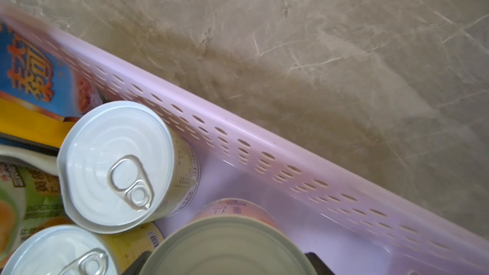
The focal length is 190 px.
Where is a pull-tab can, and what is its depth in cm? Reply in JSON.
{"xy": [129, 165], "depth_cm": 11.7}
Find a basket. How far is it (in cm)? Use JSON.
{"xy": [411, 263], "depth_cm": 12.8}
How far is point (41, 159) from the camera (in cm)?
12.4
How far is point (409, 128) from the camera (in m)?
0.168
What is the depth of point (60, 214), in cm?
13.8
